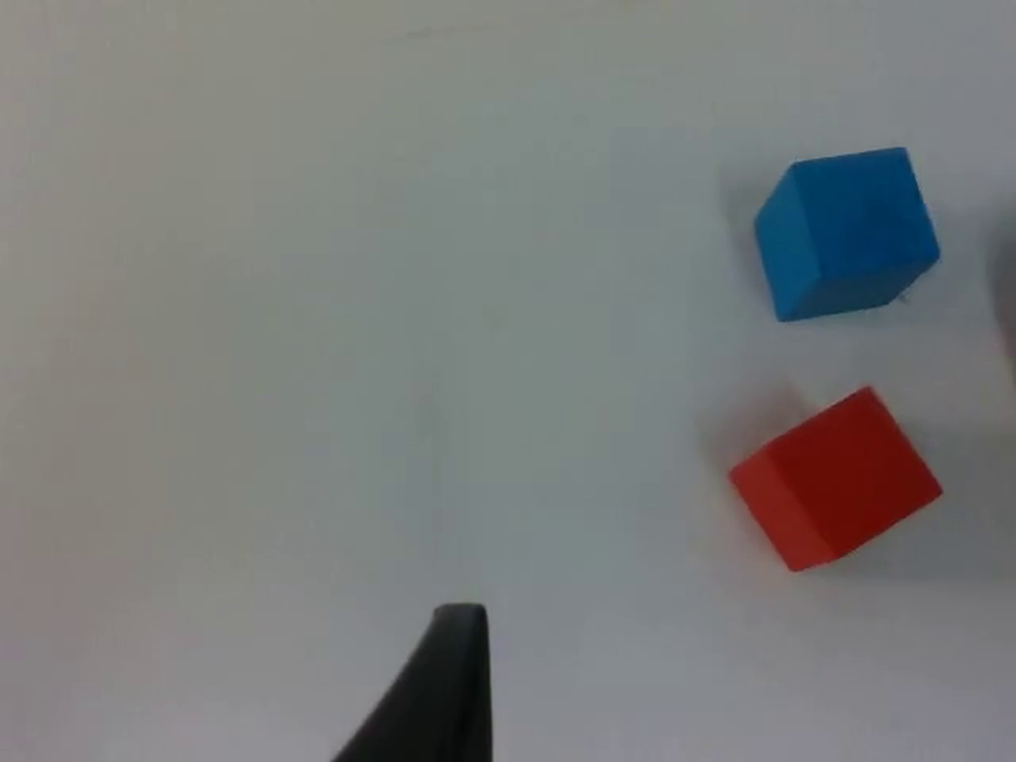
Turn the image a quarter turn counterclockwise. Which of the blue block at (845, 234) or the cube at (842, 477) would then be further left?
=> the blue block
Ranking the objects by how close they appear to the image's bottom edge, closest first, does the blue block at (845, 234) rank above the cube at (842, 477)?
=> no
